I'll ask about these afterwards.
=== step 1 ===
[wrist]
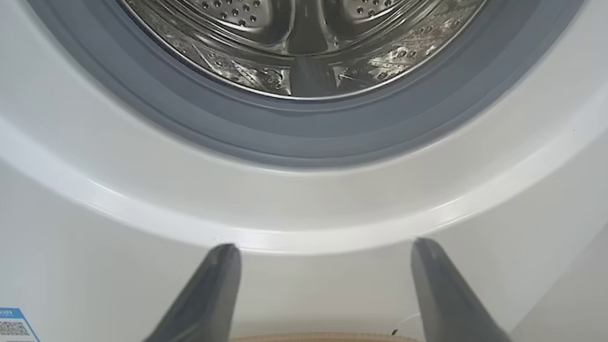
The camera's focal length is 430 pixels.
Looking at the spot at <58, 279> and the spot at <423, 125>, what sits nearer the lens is the spot at <423, 125>.
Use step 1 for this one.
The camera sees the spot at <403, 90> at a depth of 303 millimeters.
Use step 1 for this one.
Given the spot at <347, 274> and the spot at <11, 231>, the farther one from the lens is the spot at <347, 274>.
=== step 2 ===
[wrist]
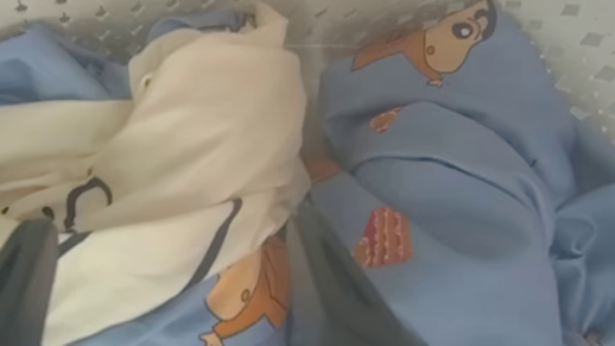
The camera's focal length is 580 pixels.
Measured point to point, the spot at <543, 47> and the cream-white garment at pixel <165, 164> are 130 millimeters apart.
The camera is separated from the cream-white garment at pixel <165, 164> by 152 millimeters.
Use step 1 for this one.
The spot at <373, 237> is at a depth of 352 millimeters.
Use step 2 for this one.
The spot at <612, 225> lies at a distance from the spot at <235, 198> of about 113 millimeters.
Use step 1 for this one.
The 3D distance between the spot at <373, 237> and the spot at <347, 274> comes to 47 millimeters.
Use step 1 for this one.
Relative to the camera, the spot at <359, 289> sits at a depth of 393 millimeters.
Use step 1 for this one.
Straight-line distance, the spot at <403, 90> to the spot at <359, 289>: 189 millimeters.
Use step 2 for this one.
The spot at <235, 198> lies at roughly 155 millimeters from the camera.
